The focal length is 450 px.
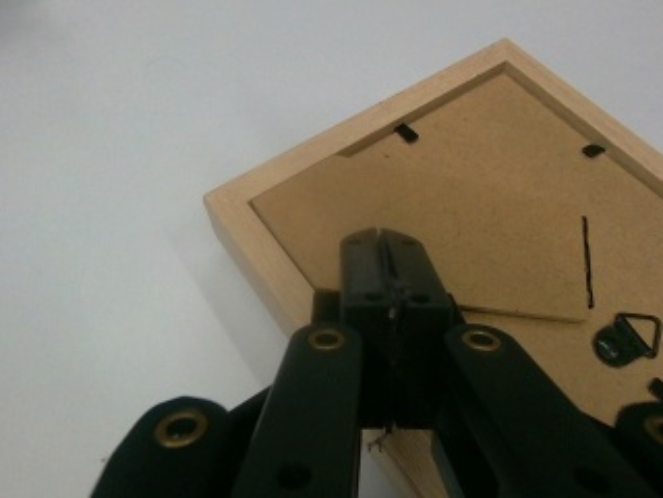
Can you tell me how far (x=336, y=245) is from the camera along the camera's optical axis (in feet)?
0.373

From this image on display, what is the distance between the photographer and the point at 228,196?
0.121m

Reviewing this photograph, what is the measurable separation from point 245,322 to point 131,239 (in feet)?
0.159

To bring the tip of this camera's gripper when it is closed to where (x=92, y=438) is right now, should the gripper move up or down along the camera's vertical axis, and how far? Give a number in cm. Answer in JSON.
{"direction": "down", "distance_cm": 4.4}

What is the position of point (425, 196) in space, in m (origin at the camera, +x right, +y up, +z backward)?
(0.025, 0.014, -0.122)

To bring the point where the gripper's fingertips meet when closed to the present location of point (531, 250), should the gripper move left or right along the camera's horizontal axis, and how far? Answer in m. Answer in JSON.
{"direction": "right", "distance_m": 0.043}

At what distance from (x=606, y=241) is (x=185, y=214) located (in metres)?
0.129

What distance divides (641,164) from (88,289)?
17.1 cm

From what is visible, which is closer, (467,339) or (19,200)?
(467,339)

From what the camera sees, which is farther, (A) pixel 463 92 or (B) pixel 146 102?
(B) pixel 146 102

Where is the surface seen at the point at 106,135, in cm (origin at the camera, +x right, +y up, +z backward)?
(-8.4, 4.2, -16.8)

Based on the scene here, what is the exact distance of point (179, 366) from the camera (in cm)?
12.9

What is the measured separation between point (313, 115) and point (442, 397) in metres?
0.132

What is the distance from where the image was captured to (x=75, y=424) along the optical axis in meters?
0.121

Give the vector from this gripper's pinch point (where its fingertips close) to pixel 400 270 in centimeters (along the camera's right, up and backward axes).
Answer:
(0.3, 0.2, 3.0)

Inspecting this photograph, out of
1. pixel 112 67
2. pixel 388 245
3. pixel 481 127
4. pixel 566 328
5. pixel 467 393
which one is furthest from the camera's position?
pixel 112 67

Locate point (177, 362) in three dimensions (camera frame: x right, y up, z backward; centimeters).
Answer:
(-4.4, -3.3, -13.0)

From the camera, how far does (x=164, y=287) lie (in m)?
0.141

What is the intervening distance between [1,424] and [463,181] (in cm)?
14.1

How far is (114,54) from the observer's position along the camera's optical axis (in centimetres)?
19.0

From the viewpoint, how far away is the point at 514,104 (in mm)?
147

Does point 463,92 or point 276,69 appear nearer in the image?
point 463,92

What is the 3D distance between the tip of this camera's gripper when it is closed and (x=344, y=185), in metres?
0.026

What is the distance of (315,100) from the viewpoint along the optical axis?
18.1 centimetres

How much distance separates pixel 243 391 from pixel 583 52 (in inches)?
8.04

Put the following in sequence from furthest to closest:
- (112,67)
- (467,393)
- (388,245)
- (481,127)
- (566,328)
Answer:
(112,67) > (481,127) > (566,328) > (388,245) > (467,393)

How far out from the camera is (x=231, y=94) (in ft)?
0.595
